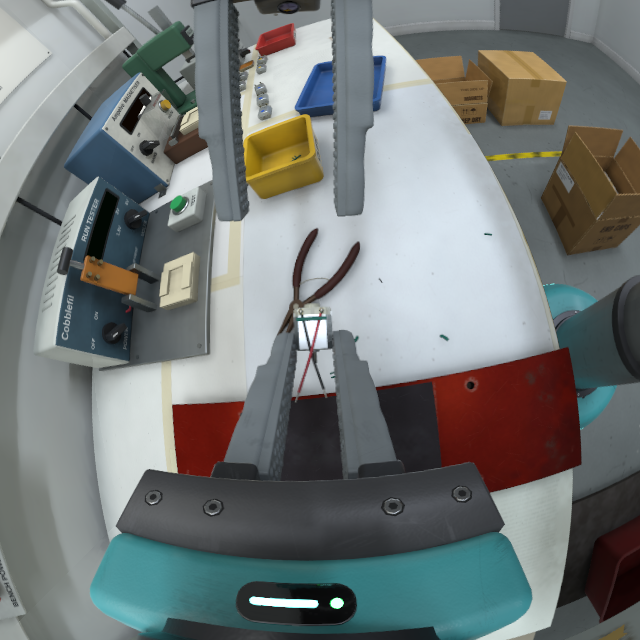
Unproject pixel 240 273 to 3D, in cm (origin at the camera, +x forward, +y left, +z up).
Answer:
(31.7, 8.9, 5.2)

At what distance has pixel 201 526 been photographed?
44mm

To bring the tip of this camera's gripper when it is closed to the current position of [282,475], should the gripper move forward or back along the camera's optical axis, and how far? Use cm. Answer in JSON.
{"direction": "forward", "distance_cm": 5.3}

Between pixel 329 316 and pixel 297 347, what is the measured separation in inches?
0.97

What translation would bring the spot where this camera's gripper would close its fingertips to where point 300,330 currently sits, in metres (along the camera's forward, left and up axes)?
(-0.009, 0.007, 0.009)

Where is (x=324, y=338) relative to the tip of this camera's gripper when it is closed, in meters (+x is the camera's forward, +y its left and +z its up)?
(-0.010, -0.006, 0.004)

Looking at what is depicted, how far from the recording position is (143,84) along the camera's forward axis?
33.6 centimetres

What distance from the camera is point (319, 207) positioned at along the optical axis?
30.6cm

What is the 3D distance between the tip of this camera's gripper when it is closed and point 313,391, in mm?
103

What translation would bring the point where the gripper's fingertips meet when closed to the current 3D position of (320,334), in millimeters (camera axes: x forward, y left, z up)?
(-10, -3, 6)

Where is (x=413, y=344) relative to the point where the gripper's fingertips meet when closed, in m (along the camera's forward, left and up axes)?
(0.073, -0.083, -0.007)

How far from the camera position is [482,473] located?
0.575ft

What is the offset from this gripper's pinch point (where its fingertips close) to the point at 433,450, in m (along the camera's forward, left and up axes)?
(0.024, -0.088, -0.083)

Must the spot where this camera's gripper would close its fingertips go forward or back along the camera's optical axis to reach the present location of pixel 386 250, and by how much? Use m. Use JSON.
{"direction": "forward", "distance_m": 0.102}

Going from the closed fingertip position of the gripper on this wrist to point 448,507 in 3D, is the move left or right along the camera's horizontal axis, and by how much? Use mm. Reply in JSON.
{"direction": "right", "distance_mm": 29}

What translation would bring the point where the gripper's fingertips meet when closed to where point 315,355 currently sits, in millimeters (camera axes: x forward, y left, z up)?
(-4, -1, -6)

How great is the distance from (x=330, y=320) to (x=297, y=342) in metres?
0.022

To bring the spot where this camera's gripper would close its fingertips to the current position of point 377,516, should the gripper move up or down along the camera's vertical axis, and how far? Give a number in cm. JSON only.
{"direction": "down", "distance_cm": 2.4}

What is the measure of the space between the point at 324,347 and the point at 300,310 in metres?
0.024

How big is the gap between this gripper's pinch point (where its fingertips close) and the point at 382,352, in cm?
9.9
